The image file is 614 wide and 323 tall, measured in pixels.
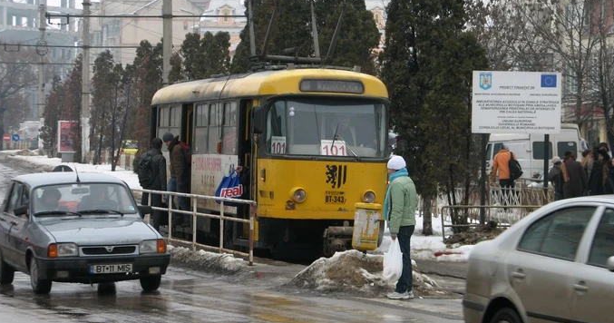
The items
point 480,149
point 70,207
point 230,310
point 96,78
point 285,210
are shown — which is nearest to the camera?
point 230,310

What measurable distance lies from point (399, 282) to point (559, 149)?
25655 mm

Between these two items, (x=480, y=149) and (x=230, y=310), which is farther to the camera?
(x=480, y=149)

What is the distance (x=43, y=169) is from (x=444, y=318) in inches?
1987

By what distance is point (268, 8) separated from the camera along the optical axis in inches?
1324

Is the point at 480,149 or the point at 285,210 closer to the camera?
the point at 285,210

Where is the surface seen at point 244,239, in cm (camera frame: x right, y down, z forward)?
(-102, 127, 1958)

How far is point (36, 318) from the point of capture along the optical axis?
11.9 meters

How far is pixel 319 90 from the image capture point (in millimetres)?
19267

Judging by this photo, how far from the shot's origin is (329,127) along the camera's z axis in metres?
19.3

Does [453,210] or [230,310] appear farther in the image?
[453,210]

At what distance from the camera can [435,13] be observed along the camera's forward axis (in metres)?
23.4

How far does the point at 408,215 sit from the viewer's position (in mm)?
14102

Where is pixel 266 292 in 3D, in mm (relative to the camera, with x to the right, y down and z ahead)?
(-508, 1630, 14920)

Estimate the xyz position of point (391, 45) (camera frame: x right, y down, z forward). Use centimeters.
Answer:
(166, -228, 2363)

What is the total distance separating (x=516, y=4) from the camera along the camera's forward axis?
39975 mm

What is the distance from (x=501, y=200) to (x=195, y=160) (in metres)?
7.62

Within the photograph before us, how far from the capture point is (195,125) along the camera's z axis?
2262 centimetres

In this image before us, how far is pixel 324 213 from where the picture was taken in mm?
19062

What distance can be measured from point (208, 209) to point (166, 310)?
8614mm

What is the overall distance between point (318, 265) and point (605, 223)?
7.51m

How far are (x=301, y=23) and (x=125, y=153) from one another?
3593 cm

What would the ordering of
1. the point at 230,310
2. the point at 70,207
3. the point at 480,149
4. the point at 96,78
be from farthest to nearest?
the point at 96,78
the point at 480,149
the point at 70,207
the point at 230,310
